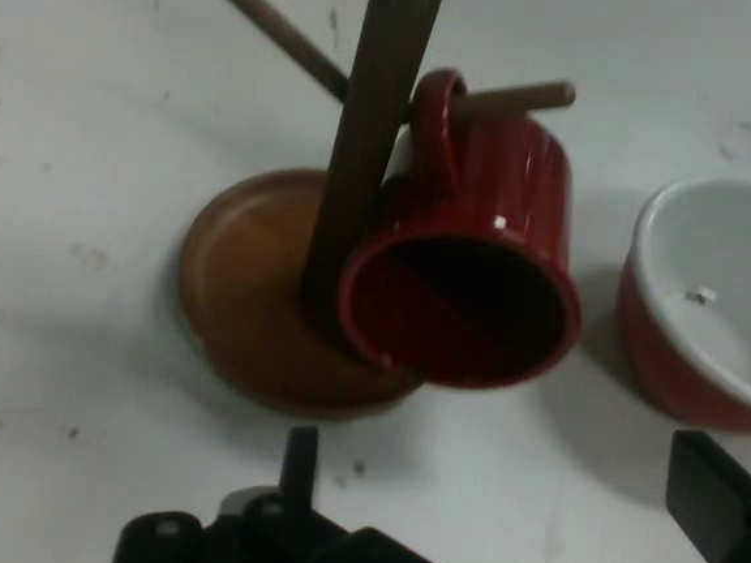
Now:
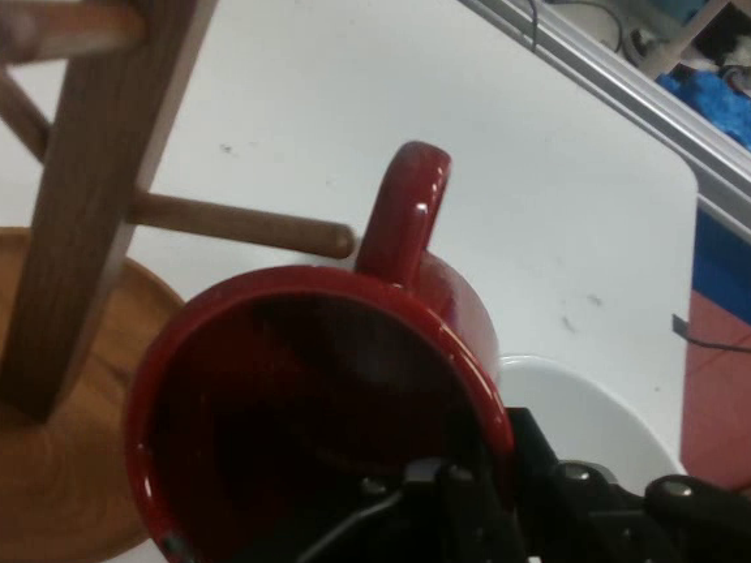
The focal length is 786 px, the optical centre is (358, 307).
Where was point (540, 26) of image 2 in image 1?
out of view
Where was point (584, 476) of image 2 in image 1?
on the gripper
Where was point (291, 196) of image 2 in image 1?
hidden
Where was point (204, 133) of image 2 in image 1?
hidden
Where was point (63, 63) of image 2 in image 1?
[252, 41]
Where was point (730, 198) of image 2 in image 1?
out of view
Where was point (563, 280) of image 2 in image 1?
[713, 115]
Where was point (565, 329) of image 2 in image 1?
[724, 156]
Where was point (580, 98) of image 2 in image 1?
out of view
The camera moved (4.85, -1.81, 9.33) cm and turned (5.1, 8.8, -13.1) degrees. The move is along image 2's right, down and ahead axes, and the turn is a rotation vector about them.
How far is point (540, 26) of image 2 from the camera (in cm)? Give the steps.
Same point in image 1: out of view, so can't triangulate
Depth by eye ≈ 85.5 cm
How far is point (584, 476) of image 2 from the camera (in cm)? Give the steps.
Same point in image 1: it moves with the camera, so can't triangulate
Depth by eye ≈ 13.9 cm
